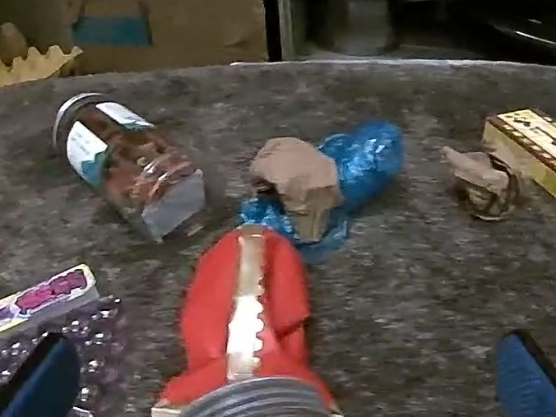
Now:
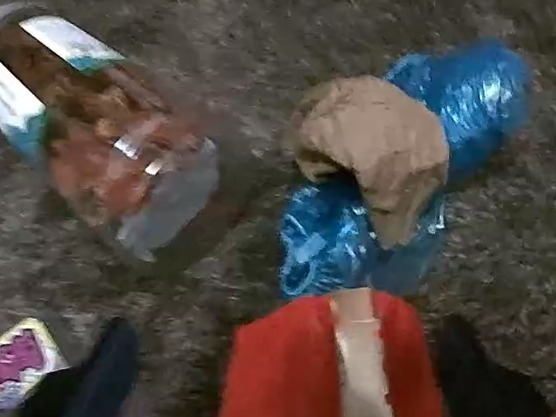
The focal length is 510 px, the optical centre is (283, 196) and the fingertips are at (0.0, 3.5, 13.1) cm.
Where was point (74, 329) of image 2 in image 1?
[106, 276]
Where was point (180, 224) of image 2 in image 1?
[179, 221]
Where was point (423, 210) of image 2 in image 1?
[330, 222]
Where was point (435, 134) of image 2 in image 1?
[329, 168]
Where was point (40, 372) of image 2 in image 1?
[83, 289]
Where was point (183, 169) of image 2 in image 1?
[182, 183]
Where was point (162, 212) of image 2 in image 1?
[168, 208]
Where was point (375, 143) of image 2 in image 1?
[289, 170]
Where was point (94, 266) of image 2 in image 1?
[125, 245]
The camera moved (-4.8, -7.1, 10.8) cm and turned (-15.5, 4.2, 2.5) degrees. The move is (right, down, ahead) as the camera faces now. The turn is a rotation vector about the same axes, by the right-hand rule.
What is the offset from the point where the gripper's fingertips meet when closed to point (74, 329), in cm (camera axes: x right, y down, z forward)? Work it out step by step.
Same point in image 1: (106, 276)
Lens distortion: large, but it mostly cancels out here
Without the rotation = (106, 276) rotated by (15.5, -4.2, -2.5) degrees = (65, 146)
Disparity in y = 146 - 329 = -183 px
Pixels from centre = 146 - 196 = -50 px
Depth = (focal length * move down - pixels from centre * move ahead) / disparity = (510 * (-7.1) - (-50) * 10.8) / (-183) = (-3621 - (-540)) / (-183) = -3081 / (-183) = 16.8 cm
Right of the camera ~ -7.5 cm
Down from the camera ~ 4.8 cm
Offset = (right, down, depth) - fingertips = (-7.5, 4.8, 16.8) - (0.0, 3.5, 13.1) = (-7.5, 1.3, 3.7) cm
Between the fingers? no
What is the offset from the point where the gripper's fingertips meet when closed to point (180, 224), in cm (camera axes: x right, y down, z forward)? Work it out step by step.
Same point in image 1: (179, 221)
Lens distortion: small
Without the rotation = (179, 221) rotated by (15.5, -4.2, -2.5) degrees = (134, 86)
Disparity in y = 86 - 224 = -138 px
Pixels from centre = 86 - 196 = -110 px
Depth = (focal length * move down - pixels from centre * move ahead) / disparity = (510 * (-7.1) - (-110) * 10.8) / (-138) = (-3621 - (-1188)) / (-138) = -2433 / (-138) = 17.6 cm
Right of the camera = (x - centre x) * depth / focal length = (180 - 283) * 17.6 / 510 = -3.6 cm
Down from the camera = (y - centre y) * depth / focal length = (224 - 196) * 17.6 / 510 = 1.0 cm
Offset = (right, down, depth) - fingertips = (-3.6, 1.0, 17.6) - (0.0, 3.5, 13.1) = (-3.6, -2.5, 4.5) cm
Between the fingers? no
